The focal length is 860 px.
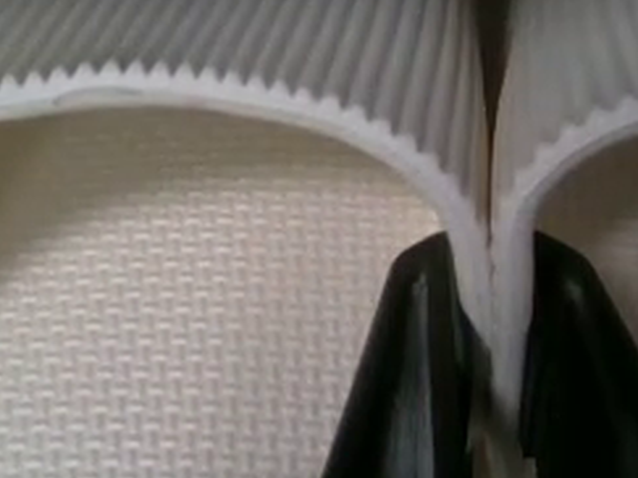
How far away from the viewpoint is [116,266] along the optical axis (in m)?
0.143

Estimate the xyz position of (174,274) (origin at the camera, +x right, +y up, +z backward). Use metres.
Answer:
(-0.022, -0.006, -0.138)

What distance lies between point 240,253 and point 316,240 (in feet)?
0.043

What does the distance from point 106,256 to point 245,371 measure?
0.034 metres

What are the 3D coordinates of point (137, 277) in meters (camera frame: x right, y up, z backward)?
(-0.028, -0.006, -0.140)

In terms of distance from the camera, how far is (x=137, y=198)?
0.143m

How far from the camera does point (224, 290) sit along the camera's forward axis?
0.445 feet

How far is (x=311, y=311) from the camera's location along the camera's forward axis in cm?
12.8

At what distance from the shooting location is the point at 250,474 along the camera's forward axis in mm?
112

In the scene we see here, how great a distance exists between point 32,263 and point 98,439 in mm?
41

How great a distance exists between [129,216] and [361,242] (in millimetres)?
41

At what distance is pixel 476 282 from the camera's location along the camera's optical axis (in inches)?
3.97

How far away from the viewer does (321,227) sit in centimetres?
13.1

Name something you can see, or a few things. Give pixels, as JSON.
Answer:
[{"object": "white slippers", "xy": [119, 363]}]

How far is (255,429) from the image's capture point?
117mm
